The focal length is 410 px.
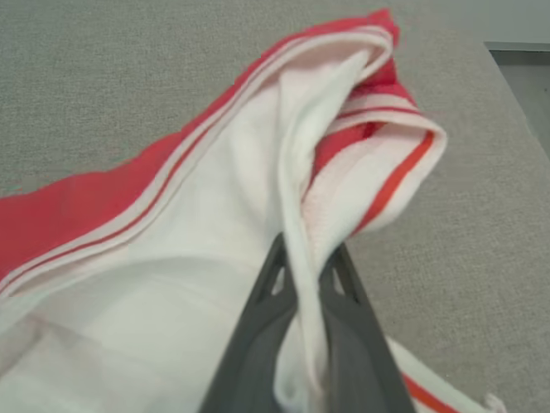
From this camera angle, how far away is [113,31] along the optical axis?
30.8 centimetres

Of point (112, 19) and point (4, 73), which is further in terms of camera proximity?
point (112, 19)

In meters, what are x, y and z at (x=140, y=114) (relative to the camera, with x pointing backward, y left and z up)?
(-0.267, 0.085, 0.059)

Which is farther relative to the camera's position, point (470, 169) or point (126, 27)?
point (126, 27)

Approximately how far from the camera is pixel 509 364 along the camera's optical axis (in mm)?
210

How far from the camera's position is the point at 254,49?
30.4cm

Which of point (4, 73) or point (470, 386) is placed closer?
point (470, 386)

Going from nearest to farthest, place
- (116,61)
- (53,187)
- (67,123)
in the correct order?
1. (53,187)
2. (67,123)
3. (116,61)

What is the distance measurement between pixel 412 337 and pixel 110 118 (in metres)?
0.224

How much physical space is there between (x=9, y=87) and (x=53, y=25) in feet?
0.219

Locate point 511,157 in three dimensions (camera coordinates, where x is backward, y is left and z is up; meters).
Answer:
(-0.277, -0.170, 0.035)

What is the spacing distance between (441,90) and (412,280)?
0.157m

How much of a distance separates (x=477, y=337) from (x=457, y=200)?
8.7cm

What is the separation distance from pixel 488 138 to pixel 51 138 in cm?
29.0

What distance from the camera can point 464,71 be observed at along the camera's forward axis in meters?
0.314

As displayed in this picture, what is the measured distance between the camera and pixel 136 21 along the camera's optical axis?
12.46 inches

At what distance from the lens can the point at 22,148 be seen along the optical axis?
25.1 cm

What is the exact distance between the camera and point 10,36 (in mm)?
301

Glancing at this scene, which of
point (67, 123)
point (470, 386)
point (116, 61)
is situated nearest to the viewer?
point (470, 386)

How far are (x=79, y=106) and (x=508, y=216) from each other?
28.5 cm

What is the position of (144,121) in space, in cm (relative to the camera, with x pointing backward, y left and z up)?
(-26.4, 8.2, 5.3)

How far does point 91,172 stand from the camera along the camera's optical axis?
0.800 ft

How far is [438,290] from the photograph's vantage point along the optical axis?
22.5 centimetres
